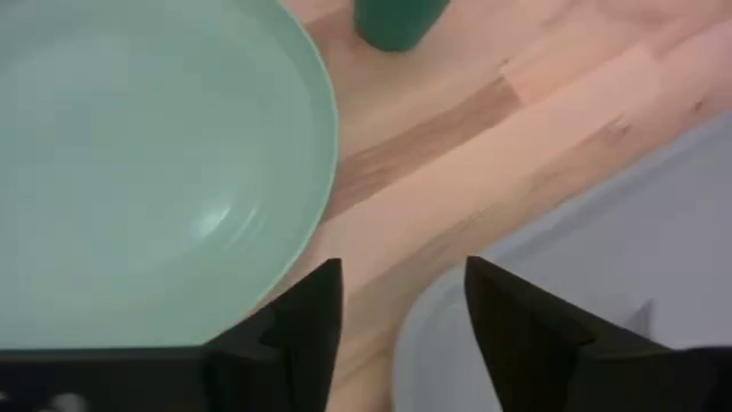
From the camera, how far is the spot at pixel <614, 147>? 0.282 m
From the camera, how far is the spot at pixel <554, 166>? 0.267 m
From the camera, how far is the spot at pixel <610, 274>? 0.249 m
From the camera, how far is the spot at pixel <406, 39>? 0.255 m
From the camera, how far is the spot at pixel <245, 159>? 0.223 m
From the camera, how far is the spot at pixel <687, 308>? 0.252 m
